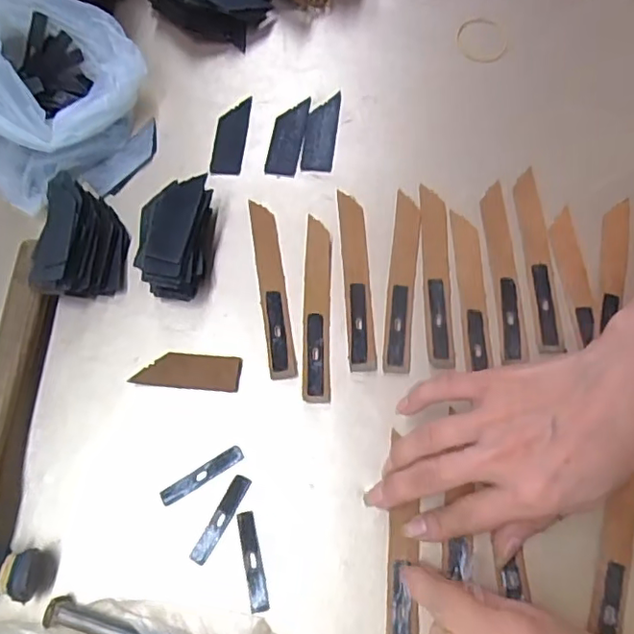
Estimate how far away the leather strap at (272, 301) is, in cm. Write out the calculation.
Opposite edges: (261, 205), (285, 379)
Physical size ≈ 11.6 cm
Size in the image = √((285 − 261)² + (379 − 205)²) = 176 px
Focal length ≈ 580 px
Depth = focal length × physical size / size in the image = 580 × 11.6 / 176 = 38.2 cm
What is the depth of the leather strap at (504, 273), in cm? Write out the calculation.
Opposite edges: (489, 187), (516, 363)
Physical size ≈ 11.6 cm
Size in the image = √((516 − 489)² + (363 − 187)²) = 178 px
Depth = focal length × physical size / size in the image = 580 × 11.6 / 178 = 37.8 cm
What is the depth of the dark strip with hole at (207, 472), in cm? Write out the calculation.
Opposite edges: (161, 501), (241, 450)
Physical size ≈ 5.6 cm
Size in the image = √((241 − 161)² + (501 − 450)²) = 95 px
Depth = focal length × physical size / size in the image = 580 × 5.6 / 95 = 34.2 cm
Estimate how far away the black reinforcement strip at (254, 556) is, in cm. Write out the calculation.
Opposite edges: (245, 511), (261, 613)
Physical size ≈ 5.8 cm
Size in the image = √((261 − 245)² + (613 − 511)²) = 103 px
Depth = focal length × physical size / size in the image = 580 × 5.8 / 103 = 32.7 cm
